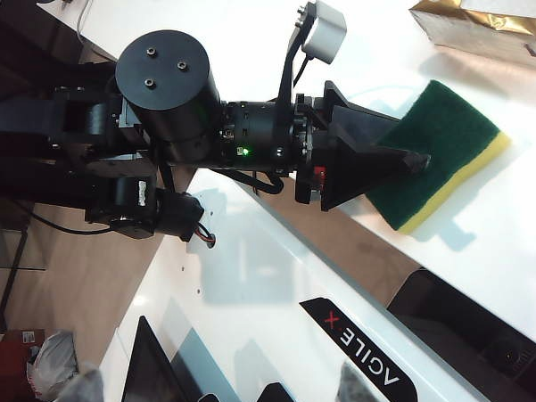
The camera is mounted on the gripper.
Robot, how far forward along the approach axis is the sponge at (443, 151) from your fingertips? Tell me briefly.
22.4 centimetres along the approach axis.

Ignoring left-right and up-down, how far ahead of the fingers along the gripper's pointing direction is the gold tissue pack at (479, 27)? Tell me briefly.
Still 24.0 centimetres.

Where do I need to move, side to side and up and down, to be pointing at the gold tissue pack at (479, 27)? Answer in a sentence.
Correction is 15.1 centimetres right and 4.5 centimetres up.

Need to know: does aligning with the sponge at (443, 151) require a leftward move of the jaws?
No.

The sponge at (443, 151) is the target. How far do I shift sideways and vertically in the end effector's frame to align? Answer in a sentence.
You'd move 14.0 centimetres right and 3.8 centimetres down.

